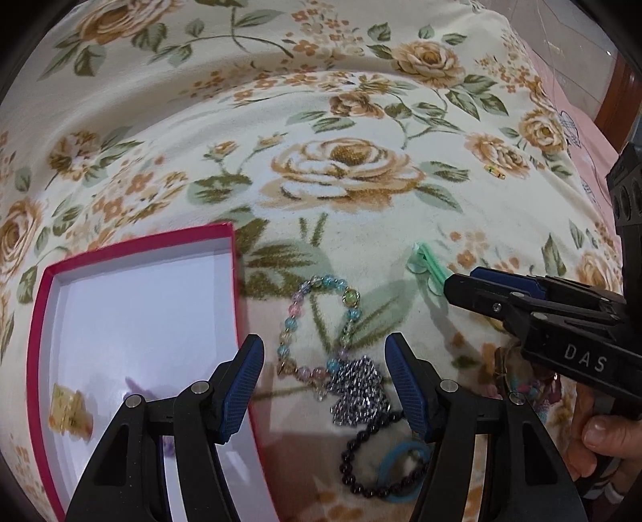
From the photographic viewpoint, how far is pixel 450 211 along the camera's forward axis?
208 mm

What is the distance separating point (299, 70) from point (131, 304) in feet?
1.360

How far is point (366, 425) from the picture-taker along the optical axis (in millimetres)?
124

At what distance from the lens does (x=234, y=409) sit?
0.243ft

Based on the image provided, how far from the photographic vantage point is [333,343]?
152 mm

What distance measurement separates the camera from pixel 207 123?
0.830 feet

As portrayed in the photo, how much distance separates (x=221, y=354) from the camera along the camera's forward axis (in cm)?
14.0

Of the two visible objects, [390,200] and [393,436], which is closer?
[393,436]

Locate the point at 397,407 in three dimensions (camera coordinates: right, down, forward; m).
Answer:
(0.044, 0.081, 0.131)

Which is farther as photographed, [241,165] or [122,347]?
[241,165]

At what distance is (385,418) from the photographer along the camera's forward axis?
127 mm

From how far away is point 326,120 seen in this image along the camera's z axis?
0.270 metres

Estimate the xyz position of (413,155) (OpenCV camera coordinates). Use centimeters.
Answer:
(10.1, -13.8, 24.8)

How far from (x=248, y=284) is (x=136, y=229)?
139mm

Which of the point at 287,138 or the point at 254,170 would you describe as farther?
the point at 287,138

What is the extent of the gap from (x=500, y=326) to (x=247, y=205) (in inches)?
9.12

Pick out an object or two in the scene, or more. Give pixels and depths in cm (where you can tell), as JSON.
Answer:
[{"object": "blue ring-shaped band", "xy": [395, 472]}, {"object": "silver chain", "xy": [356, 387]}, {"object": "floral blanket", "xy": [344, 169], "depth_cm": 22.3}, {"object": "pastel bead bracelet", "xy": [316, 321]}, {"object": "dark bead bracelet", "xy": [372, 453]}]

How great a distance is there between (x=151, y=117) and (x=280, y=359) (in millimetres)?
384
